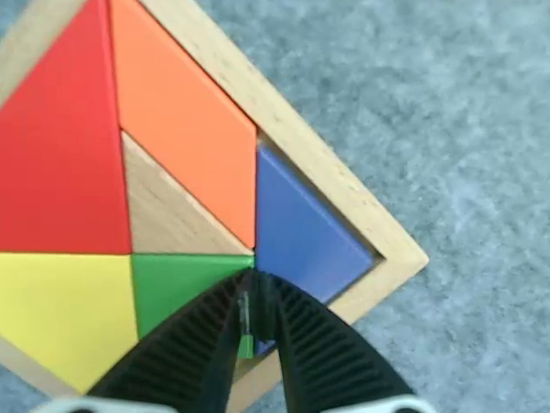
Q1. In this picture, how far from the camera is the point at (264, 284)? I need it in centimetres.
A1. approximately 12 cm

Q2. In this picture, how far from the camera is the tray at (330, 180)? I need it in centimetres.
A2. approximately 11 cm

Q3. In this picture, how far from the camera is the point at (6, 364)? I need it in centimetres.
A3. approximately 13 cm

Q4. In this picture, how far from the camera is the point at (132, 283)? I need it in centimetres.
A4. approximately 12 cm

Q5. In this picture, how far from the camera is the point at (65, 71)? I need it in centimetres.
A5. approximately 10 cm

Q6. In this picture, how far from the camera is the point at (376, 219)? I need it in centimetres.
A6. approximately 11 cm

